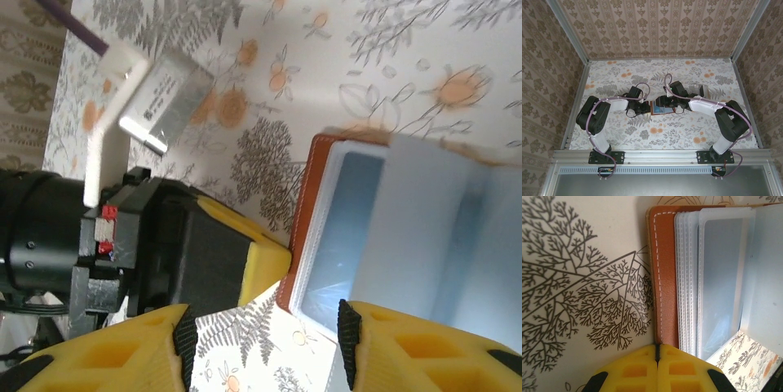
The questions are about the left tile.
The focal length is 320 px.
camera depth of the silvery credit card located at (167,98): 0.132m
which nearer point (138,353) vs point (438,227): point (138,353)
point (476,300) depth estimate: 0.130m
